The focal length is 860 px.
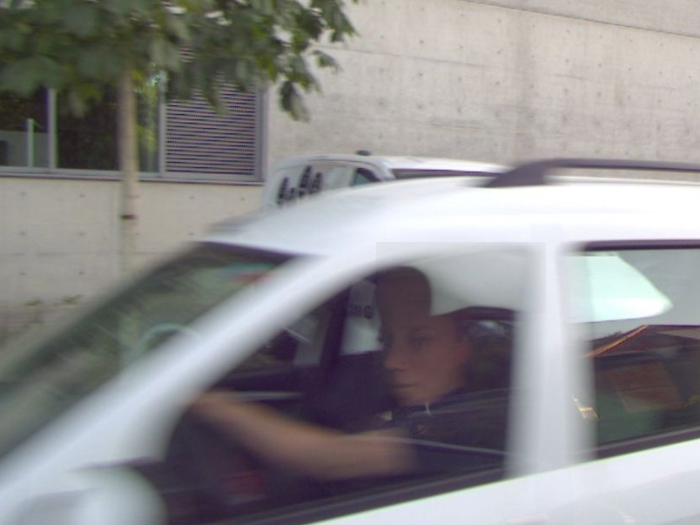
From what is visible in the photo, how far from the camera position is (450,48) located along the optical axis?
12535 millimetres

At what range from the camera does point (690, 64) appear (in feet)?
45.8

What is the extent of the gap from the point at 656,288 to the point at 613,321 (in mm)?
1221

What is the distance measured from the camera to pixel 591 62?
43.8 ft

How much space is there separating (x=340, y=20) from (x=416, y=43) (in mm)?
5886

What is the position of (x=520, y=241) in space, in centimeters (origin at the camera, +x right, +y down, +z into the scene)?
(41, -5, 202)

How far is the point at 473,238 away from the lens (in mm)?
2123

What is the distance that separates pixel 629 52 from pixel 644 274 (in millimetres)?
12545

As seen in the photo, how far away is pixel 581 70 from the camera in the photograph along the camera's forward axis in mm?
13256

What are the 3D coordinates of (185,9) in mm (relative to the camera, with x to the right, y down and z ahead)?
(-850, -1306, 4807)

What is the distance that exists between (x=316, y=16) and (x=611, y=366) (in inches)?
158

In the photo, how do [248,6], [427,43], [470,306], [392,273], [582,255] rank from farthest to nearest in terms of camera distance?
[427,43] > [248,6] > [392,273] > [582,255] > [470,306]

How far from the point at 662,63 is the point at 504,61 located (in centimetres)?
306

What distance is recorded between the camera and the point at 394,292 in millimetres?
2055

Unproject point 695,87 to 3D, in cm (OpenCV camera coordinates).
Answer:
(598, -293, 1405)

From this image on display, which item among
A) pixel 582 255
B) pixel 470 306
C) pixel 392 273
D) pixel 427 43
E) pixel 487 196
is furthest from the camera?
pixel 427 43

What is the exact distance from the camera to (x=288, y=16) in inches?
263

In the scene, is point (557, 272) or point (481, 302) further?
point (557, 272)

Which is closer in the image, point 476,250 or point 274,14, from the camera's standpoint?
point 476,250

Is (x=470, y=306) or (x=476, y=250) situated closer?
(x=470, y=306)

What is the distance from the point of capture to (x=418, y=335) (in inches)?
128

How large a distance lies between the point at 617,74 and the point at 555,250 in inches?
493

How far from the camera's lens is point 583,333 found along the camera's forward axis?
90.6 inches
